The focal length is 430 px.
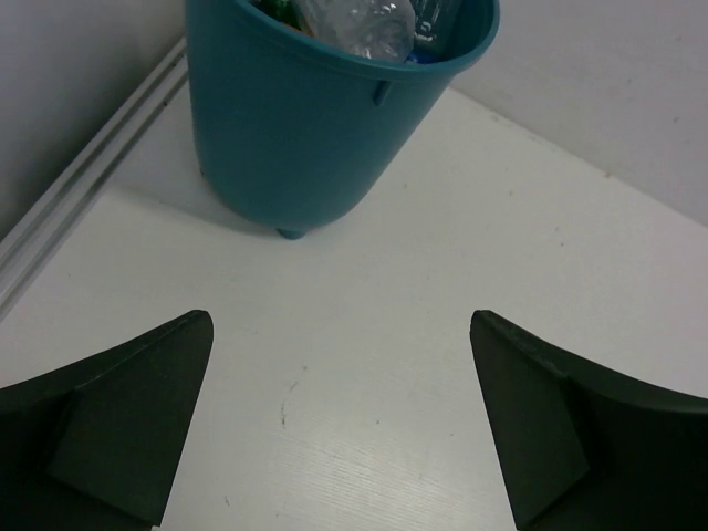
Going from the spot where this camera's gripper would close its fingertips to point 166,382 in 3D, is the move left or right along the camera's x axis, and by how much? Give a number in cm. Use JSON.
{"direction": "left", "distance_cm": 4.6}

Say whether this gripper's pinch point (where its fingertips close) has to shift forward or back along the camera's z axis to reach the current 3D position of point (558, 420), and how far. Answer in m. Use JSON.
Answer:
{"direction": "back", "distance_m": 0.065}

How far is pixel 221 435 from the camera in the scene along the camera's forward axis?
1.270 feet

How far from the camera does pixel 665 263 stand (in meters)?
0.689

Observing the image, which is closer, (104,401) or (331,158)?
(104,401)

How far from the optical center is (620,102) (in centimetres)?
65.9

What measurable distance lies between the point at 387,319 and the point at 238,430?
19.5 cm

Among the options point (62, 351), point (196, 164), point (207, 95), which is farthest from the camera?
point (196, 164)

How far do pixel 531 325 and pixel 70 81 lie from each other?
64.0 centimetres

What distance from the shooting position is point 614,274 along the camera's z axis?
0.638 metres

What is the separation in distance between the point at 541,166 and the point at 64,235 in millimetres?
659

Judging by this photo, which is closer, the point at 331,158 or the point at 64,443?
the point at 64,443

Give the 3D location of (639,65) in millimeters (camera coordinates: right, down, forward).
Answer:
(404, -294, 610)

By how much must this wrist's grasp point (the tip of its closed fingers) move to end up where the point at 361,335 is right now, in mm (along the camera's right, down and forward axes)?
(10, 53, 320)

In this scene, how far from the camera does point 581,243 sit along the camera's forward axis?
25.38 inches

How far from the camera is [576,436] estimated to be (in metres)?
0.077

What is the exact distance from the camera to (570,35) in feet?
1.987

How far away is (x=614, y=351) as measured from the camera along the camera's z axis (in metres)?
0.574

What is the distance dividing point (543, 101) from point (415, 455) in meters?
0.581

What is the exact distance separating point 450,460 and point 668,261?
0.524m

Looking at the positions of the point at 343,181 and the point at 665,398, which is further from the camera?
the point at 343,181

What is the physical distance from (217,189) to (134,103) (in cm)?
20.1

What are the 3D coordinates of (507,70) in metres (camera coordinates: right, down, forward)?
(0.235, -0.315, 0.670)

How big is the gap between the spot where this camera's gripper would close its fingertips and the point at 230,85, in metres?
0.231

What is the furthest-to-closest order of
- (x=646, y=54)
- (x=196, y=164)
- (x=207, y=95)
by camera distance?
(x=646, y=54) > (x=196, y=164) > (x=207, y=95)

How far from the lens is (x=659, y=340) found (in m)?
0.610

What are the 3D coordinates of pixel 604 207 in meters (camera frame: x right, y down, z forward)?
(0.405, -0.105, 0.700)
